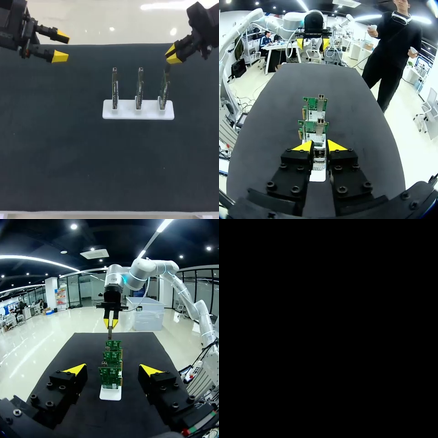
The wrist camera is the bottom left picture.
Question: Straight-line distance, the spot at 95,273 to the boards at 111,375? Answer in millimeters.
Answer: 6062 millimeters

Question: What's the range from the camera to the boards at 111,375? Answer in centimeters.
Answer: 26.6 centimeters

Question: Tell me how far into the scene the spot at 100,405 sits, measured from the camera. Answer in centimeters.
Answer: 26.0 centimeters

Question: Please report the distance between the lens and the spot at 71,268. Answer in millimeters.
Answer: 4018 millimeters

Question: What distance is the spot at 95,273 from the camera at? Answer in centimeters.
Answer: 512.0 centimeters

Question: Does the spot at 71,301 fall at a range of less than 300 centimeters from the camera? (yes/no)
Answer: no

